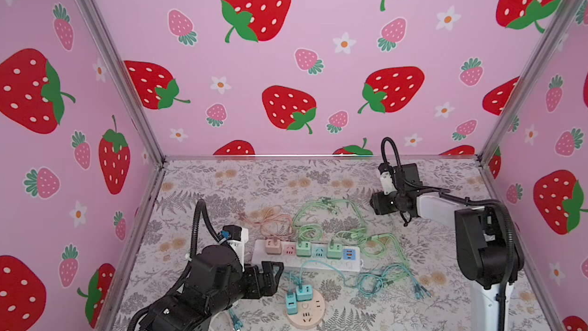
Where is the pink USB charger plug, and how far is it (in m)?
(272, 245), 0.923 m
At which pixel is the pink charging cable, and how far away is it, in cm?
(276, 225), 106.1 cm
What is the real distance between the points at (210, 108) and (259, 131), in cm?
18.0
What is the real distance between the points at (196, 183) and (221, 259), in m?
0.659
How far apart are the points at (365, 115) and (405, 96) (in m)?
0.138
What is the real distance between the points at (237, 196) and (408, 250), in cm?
56.8
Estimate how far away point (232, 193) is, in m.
1.141
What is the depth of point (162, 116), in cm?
113.5
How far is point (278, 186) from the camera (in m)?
1.161
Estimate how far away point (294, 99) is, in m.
1.094
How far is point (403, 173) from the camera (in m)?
0.887
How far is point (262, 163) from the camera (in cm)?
123.2
